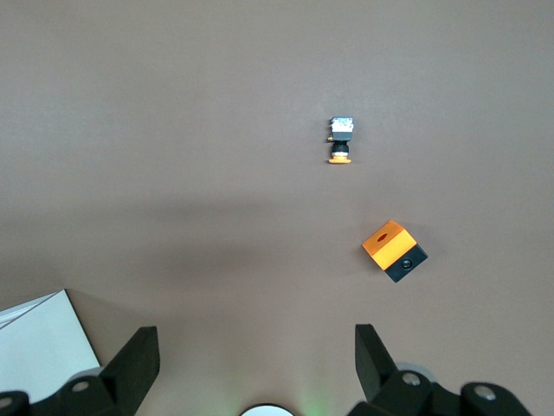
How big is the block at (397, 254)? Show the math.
Actual size: about 8.7 cm
Edge pixels: (378, 231), (411, 270)
Size in pixels = sqrt((411 - 378)^2 + (270 - 231)^2) = 51 px
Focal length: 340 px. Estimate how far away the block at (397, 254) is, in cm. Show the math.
Distance from the camera = focal length * actual size / size in pixels = 340 * 8.7 / 51 = 58.0 cm
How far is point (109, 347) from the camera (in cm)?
68.3
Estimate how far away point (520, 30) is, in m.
0.552
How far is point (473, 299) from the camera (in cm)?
64.3
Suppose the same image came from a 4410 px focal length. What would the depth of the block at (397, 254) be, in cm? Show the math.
Distance from the camera = focal length * actual size / size in pixels = 4410 * 8.7 / 51 = 752.3 cm
